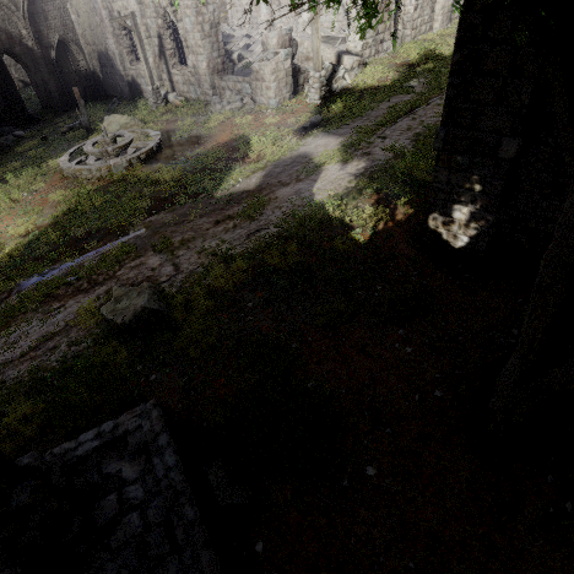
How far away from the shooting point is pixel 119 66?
2519 cm

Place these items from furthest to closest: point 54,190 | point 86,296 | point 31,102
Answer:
1. point 31,102
2. point 54,190
3. point 86,296

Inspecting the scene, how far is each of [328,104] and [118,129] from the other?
398 inches

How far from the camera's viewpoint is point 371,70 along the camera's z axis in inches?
734

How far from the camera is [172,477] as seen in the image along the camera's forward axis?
496 cm

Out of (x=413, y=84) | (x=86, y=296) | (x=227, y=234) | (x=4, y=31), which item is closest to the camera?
(x=86, y=296)

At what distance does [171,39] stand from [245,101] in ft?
24.4

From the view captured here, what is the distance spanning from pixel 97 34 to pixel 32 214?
812 inches

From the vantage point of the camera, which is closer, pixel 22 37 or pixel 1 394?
pixel 1 394

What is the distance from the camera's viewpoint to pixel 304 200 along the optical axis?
36.0 feet

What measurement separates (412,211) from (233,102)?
12.4m

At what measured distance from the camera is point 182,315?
26.4 feet

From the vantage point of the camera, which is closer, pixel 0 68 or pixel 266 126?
pixel 266 126

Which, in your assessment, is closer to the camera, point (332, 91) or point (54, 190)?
point (54, 190)

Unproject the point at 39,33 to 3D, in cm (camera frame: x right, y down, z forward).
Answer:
(-1720, -1764, 2493)

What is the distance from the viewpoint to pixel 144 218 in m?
11.5

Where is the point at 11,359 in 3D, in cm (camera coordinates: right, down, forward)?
(-566, 150, 767)

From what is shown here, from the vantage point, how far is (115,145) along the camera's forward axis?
48.4 ft

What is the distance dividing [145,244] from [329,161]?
20.8 ft

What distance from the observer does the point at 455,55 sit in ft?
21.4

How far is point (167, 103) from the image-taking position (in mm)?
22293

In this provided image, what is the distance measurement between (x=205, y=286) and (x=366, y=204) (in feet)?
16.1

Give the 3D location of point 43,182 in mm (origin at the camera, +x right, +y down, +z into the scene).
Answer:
(-9564, -4117, 14400)
